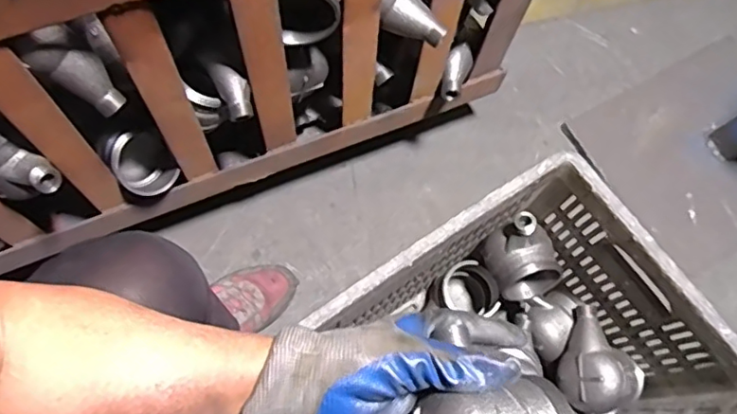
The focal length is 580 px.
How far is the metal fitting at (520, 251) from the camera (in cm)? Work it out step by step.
Edge pixels: (505, 225), (542, 296)
Actual span ≈ 10.0 cm
Span in pixels = √((542 - 505)² + (296 - 225)²) = 80 px
Depth = focal length · actual span / span in pixels = 580 · 10.0 / 80 = 72.5 cm
